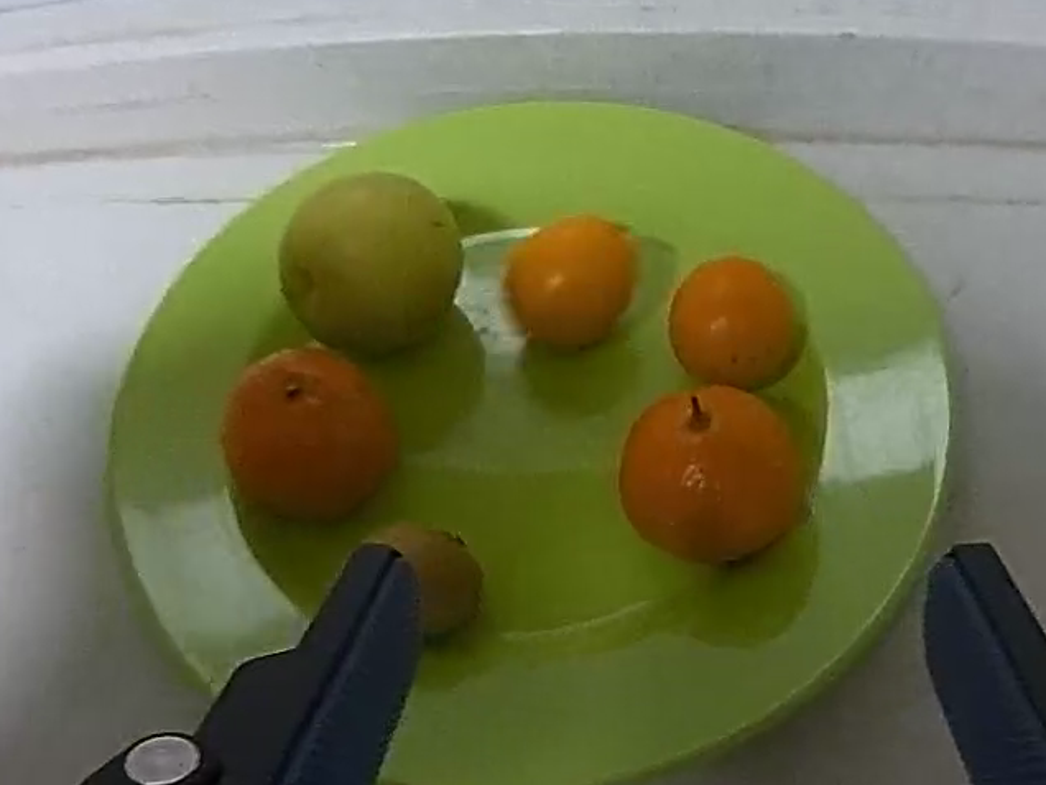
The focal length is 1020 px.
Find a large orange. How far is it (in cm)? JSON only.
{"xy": [306, 430], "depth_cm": 22.3}
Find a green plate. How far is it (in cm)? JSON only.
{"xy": [607, 660], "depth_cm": 21.0}
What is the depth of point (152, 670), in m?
0.215
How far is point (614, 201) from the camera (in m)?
0.312
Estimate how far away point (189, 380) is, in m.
0.258
